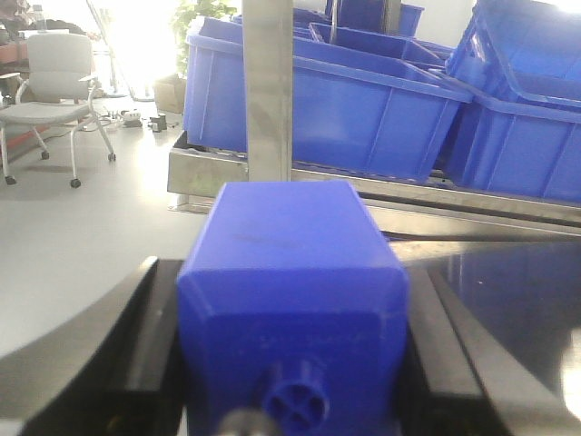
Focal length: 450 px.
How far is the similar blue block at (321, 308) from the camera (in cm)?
8.1
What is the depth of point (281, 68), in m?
0.574
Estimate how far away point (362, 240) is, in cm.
9.2
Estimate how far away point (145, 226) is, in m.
2.110
